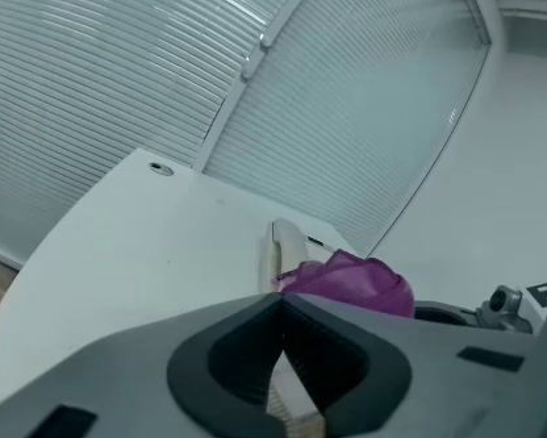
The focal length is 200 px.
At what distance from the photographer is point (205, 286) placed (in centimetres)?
26.8

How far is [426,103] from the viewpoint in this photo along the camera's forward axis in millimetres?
701

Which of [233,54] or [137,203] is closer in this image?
[137,203]

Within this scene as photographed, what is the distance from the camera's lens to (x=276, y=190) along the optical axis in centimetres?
75.4

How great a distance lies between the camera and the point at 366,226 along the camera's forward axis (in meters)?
1.016

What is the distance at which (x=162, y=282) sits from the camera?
23.4cm

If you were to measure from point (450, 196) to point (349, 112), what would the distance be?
739 millimetres

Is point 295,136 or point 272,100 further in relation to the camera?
point 295,136

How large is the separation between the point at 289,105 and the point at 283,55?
163 mm

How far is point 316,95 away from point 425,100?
0.605 m

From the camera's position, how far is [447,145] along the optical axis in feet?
2.807

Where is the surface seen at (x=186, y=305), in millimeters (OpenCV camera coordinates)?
(-106, 106, 226)

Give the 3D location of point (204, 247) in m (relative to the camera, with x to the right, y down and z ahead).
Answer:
(-0.118, 0.051, 0.334)

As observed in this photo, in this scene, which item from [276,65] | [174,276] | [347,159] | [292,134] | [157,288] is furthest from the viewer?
[347,159]

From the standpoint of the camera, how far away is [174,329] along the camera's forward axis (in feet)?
0.238

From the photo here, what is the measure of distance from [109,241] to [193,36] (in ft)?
1.810

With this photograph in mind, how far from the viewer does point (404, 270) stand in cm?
95.2

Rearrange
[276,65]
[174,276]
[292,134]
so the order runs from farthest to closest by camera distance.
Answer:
1. [292,134]
2. [276,65]
3. [174,276]

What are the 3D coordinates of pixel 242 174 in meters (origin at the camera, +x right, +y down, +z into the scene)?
(-0.110, -0.157, 0.684)

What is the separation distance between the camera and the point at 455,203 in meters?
0.799

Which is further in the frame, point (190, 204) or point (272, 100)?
point (272, 100)

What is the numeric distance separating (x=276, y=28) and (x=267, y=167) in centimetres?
45.3

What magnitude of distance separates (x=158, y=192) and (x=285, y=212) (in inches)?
17.43
